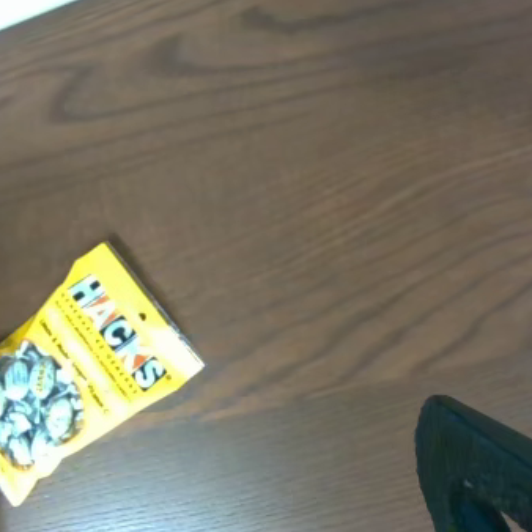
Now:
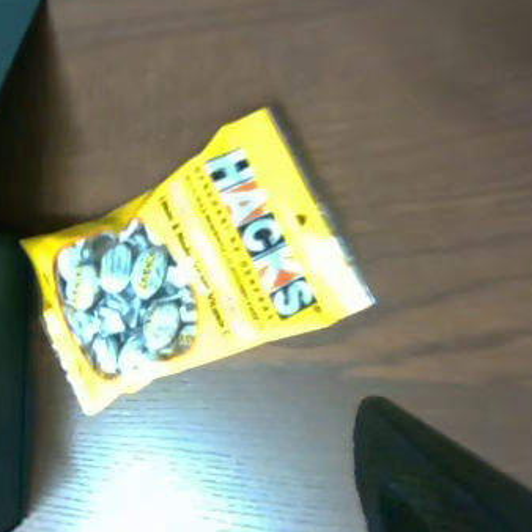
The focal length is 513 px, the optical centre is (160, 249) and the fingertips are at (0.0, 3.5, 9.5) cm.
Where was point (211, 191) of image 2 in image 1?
[76, 308]
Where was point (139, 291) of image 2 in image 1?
[37, 394]
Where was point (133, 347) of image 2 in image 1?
[40, 438]
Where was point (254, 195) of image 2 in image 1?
[107, 305]
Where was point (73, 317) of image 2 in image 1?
out of view
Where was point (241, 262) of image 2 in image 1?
[106, 355]
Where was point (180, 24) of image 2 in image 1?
[36, 189]
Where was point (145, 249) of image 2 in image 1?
[37, 360]
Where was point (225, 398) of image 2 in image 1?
[119, 463]
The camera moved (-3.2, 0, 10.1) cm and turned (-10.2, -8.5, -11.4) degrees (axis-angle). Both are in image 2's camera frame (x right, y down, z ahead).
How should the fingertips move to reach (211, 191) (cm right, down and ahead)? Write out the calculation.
Same point in image 1: (76, 308)
Lens distortion: small
With the camera's turn undone = (76, 308) rotated by (10.2, 8.5, 11.4) degrees = (152, 207)
Shift in x = 152 - 211 = -59 px
Pixels from centre = 152 - 160 = -8 px
Depth = (focal length · move right - pixels from centre · move ahead) / shift = (513 · (-3.2) - (-8) · 10.1) / (-59) = (-1641.6 - (-80.8)) / (-59) = -1560.8 / (-59) = 26.5 cm
Right of the camera = (x - centre x) · depth / focal length = (211 - 160) · 26.5 / 513 = 2.6 cm
Down from the camera = (y - centre y) · depth / focal length = (191 - 249) · 26.5 / 513 = -3.0 cm
Offset = (right, down, depth) - fingertips = (2.6, -3.0, 26.5) - (0.0, 3.5, 9.5) = (2.6, -6.5, 17.0) cm
Between the fingers? no
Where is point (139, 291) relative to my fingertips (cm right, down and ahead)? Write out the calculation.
Same point in image 1: (37, 394)
Lens distortion: small
With the camera's turn undone = (37, 394) rotated by (10.2, 8.5, 11.4) degrees = (102, 279)
Shift in x = 102 - 139 = -37 px
Pixels from centre = 102 - 160 = -58 px
Depth = (focal length · move right - pixels from centre · move ahead) / shift = (513 · (-3.2) - (-58) · 10.1) / (-37) = (-1641.6 - (-585.8)) / (-37) = -1055.8 / (-37) = 28.5 cm
Right of the camera = (x - centre x) · depth / focal length = (139 - 160) · 28.5 / 513 = -1.2 cm
Down from the camera = (y - centre y) · depth / focal length = (291 - 249) · 28.5 / 513 = 2.3 cm
Offset = (right, down, depth) - fingertips = (-1.2, 2.3, 28.5) - (0.0, 3.5, 9.5) = (-1.2, -1.2, 19.0) cm
Between the fingers? no
